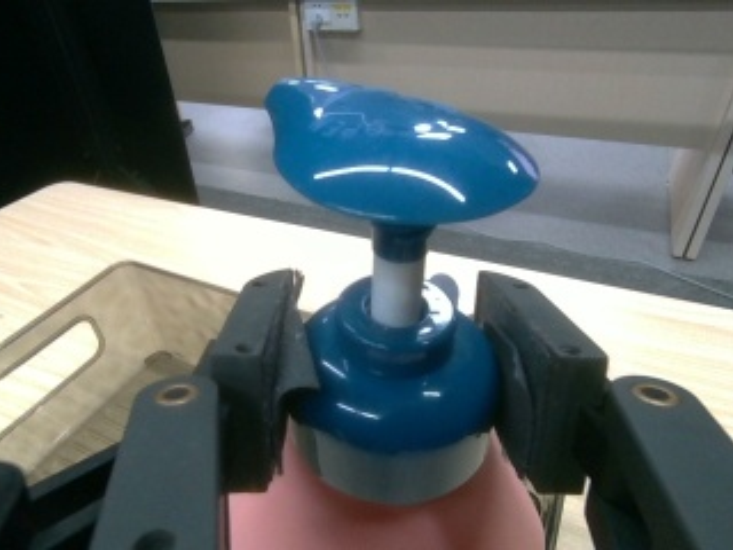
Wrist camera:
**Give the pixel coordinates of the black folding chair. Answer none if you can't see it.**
none

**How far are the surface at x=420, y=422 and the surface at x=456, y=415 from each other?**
~0.006 meters

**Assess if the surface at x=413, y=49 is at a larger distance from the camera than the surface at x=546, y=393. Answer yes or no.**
Yes

